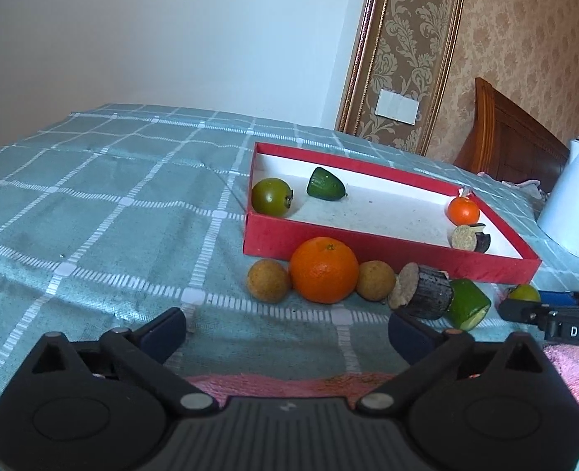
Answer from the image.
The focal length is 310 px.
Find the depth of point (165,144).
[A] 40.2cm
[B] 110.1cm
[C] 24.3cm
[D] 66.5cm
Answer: A
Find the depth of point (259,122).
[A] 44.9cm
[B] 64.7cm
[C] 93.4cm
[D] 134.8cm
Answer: B
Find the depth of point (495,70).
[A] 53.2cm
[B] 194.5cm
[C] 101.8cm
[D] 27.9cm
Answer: C
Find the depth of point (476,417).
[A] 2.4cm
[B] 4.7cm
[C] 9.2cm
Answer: B
